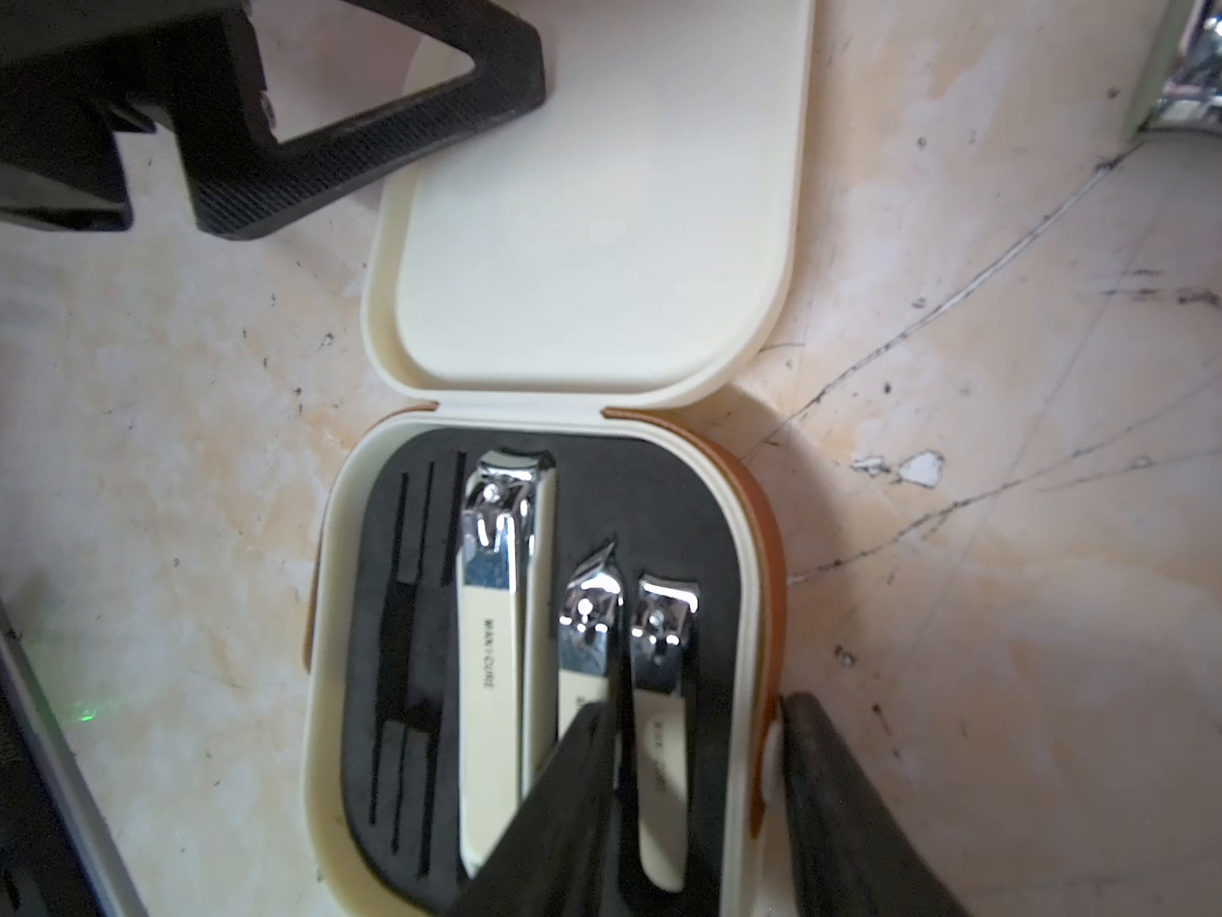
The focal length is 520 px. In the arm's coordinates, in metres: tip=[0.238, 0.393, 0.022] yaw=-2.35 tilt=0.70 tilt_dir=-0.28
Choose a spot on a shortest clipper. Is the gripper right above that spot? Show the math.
Shortest clipper: at (664, 635)
Going straight down, the gripper lands at: (687, 747)
Gap right in the picture ~ -0.001 m
Gap up in the picture ~ 0.021 m
Picture right, in the arm's axes = (cos(yaw), sin(yaw)) = (cos(-2.35), sin(-2.35)) = (-0.703, -0.711)
Picture up, in the arm's axes = (-sin(yaw), cos(yaw)) = (0.711, -0.703)
Move = gap right * picture right + gap up * picture up = -0.001 * (-0.703, -0.711) + 0.021 * (0.711, -0.703) = (0.016, -0.014) m
Target = tip + move = (0.238, 0.393) + (0.016, -0.014) = (0.254, 0.379) m
Length of the move = sqrt(0.016**2 + (-0.014)**2) = 0.021 m
Lined up (within 0.02 m)? 0.021 >= 0.02, so no
